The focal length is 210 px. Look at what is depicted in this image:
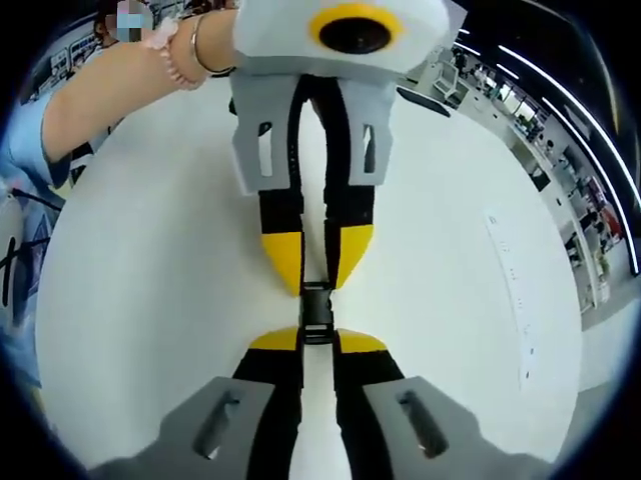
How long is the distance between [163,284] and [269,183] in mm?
103

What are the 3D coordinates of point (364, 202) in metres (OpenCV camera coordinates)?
(0.021, -0.017, 0.096)

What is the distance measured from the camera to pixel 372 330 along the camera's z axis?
125mm

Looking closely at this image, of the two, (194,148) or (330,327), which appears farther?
(194,148)

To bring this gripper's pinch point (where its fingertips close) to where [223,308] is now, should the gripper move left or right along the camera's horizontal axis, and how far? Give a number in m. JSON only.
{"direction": "left", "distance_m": 0.070}

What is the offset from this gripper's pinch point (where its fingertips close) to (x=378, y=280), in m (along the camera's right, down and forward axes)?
(0.030, -0.026, 0.016)

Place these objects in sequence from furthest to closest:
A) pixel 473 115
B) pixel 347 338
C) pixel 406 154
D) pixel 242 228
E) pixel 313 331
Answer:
pixel 473 115, pixel 406 154, pixel 242 228, pixel 313 331, pixel 347 338

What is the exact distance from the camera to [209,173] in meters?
0.162

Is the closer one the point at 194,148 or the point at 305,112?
the point at 194,148

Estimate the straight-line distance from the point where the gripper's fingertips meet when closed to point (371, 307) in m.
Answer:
0.025

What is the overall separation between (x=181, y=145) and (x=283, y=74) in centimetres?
18.0

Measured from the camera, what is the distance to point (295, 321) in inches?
4.72

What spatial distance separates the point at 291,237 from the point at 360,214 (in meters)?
0.034

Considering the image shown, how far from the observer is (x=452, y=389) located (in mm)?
108

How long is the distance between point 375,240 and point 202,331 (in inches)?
5.41

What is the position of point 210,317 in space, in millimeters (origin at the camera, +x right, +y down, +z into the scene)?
(-66, 48, 109)

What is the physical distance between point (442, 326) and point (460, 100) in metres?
3.213

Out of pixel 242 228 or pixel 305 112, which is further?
pixel 305 112

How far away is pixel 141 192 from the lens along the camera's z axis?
0.453 feet

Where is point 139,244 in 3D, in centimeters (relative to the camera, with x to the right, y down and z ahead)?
(-13.8, 0.4, 11.8)

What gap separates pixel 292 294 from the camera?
0.417ft

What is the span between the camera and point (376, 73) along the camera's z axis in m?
0.063

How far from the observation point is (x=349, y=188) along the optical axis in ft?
0.302

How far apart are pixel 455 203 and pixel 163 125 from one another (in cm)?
38.2

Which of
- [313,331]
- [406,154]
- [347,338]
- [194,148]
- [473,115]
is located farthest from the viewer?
[473,115]

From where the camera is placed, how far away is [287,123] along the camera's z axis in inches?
2.95

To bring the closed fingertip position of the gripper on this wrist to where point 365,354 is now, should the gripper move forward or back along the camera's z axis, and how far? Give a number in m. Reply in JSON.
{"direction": "back", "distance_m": 0.052}
